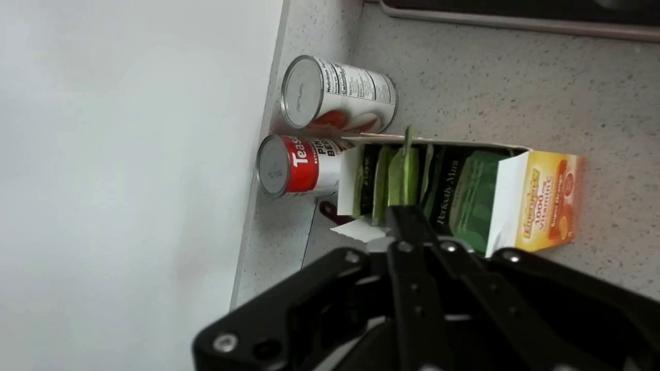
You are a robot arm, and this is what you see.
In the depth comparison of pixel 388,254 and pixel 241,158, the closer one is pixel 388,254.
